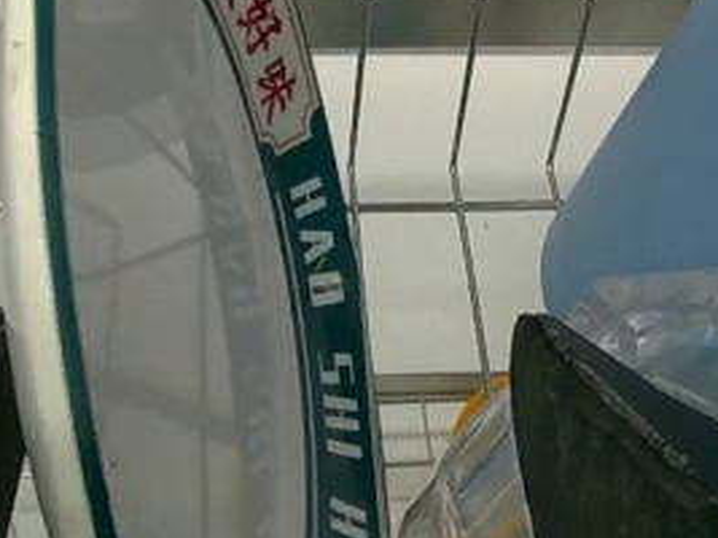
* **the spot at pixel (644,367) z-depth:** 17.6 centimetres.
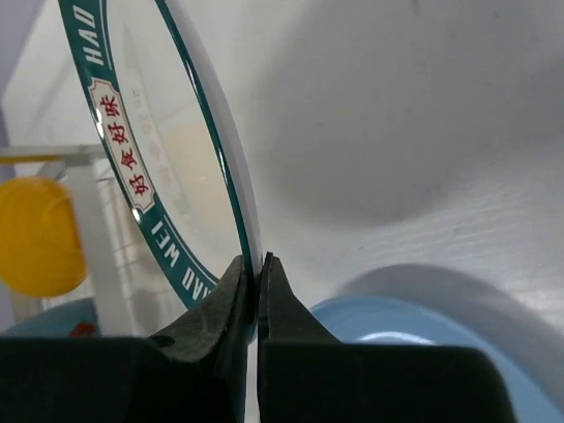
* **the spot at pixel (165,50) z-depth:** 19.6 centimetres.
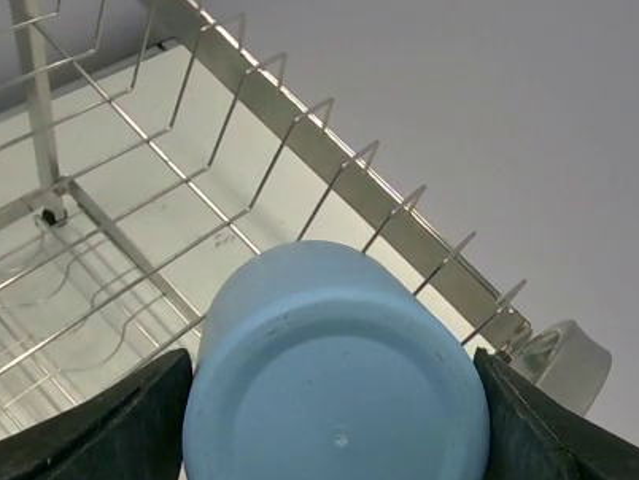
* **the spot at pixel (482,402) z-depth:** 11.7 centimetres.
